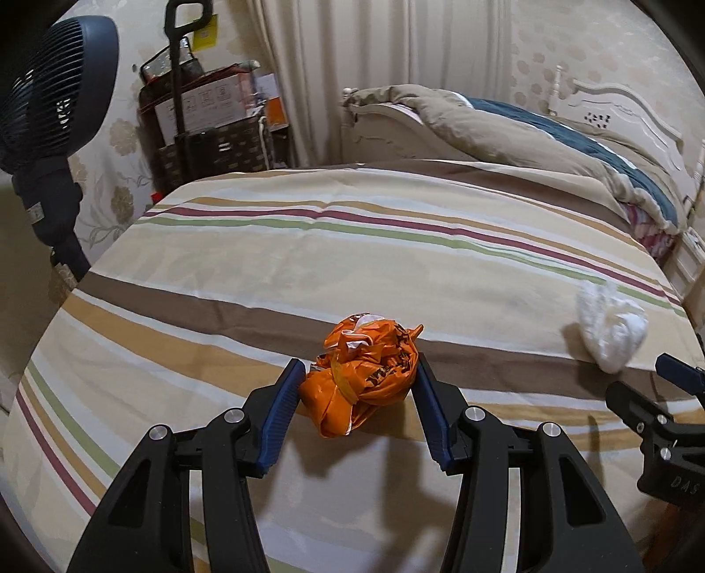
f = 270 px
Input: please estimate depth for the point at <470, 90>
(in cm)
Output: about 159.1 centimetres
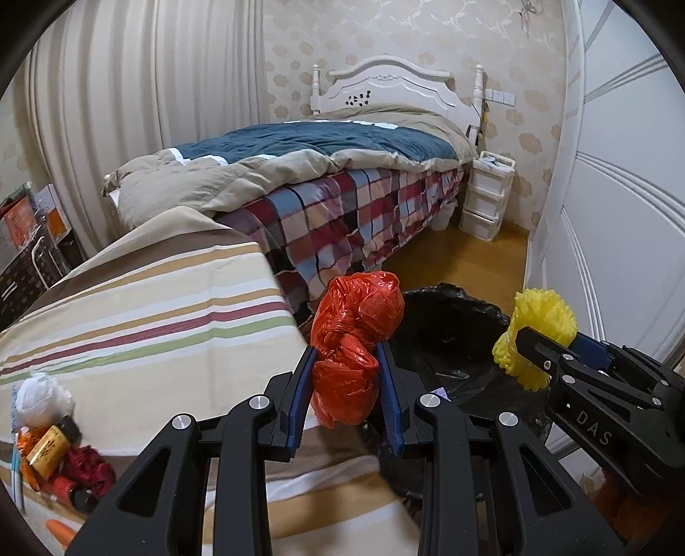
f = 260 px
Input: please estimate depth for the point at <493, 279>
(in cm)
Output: about 129.3 centimetres
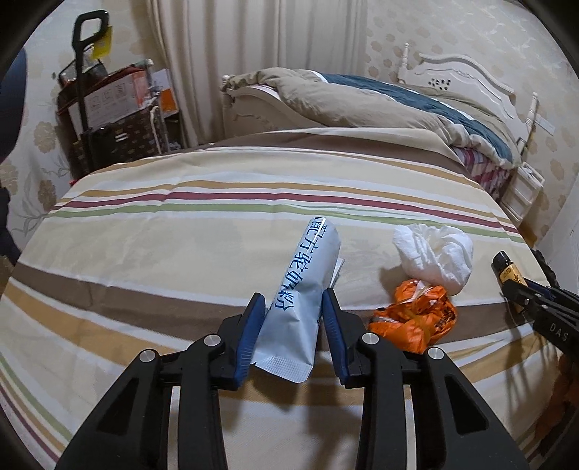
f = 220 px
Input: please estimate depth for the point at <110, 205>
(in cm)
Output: about 21.3 centimetres
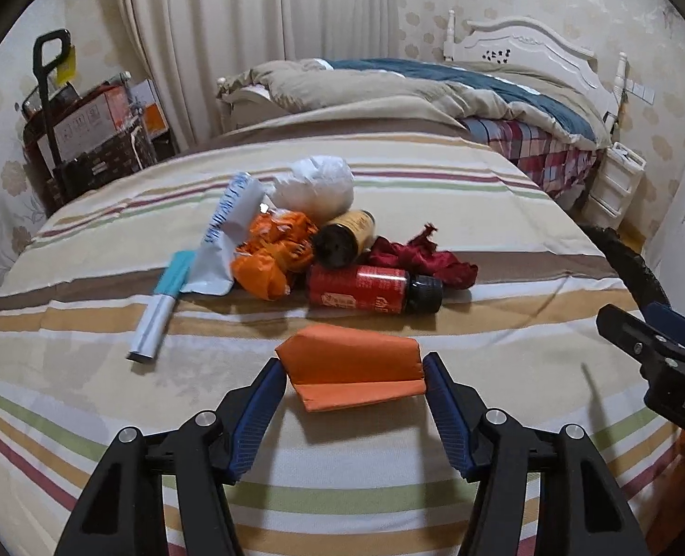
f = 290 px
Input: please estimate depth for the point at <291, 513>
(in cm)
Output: about 8.6 centimetres
